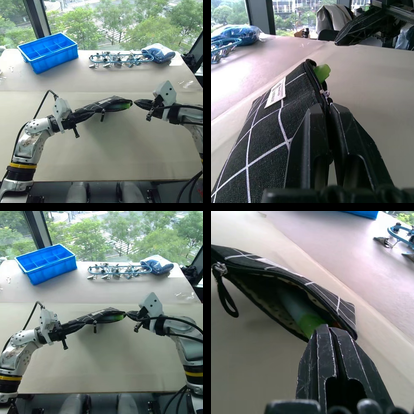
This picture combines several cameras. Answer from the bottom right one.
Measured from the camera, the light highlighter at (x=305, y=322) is 0.154 m away.
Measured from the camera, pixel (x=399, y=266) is 0.336 m away.
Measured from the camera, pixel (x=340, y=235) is 0.382 m away.
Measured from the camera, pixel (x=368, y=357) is 0.067 m away.
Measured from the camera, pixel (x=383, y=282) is 0.296 m away.
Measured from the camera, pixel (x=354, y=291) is 0.270 m away.
